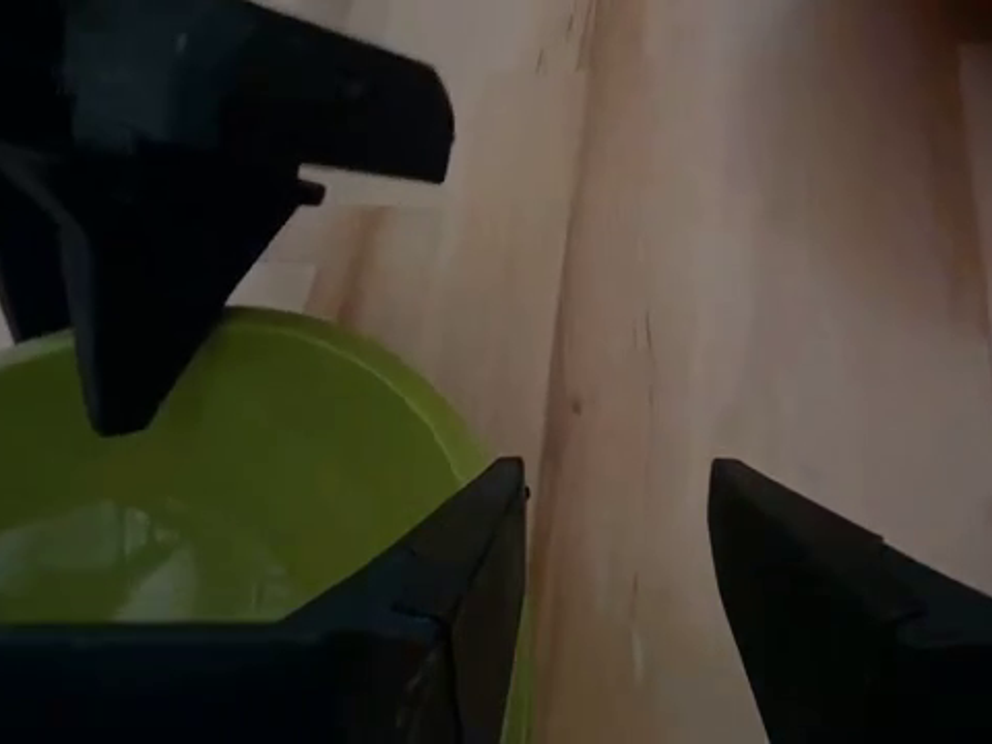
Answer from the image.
Looking through the gripper camera, what's the vertical distance between the gripper's aim line and the green bowl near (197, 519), in m? Number only. Use signs: + is down.
0.050
What distance separates the green bowl from the camera, in m? Number only.
0.194
How far do I shift left or right to line up with the green bowl, in m? Number only. Count right as positive.
-0.120
